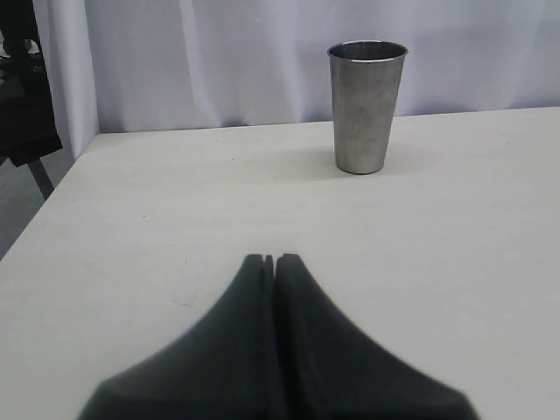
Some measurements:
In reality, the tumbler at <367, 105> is 3 inches wide.
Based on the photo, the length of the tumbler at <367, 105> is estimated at 6 inches.
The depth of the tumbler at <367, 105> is 19 inches.
